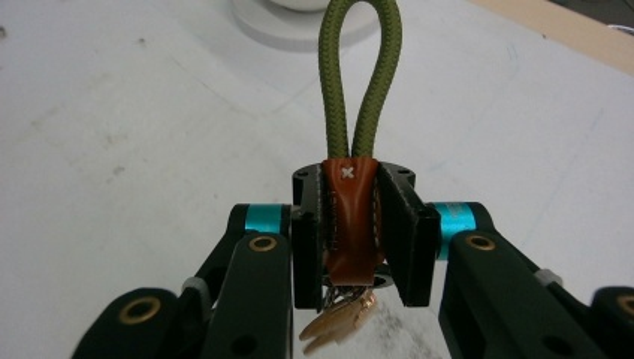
the spot at (443,77) z distance from camera ... 28 cm
camera depth of the spot at (504,186) ... 23 cm
the spot at (168,226) camera range ... 23 cm
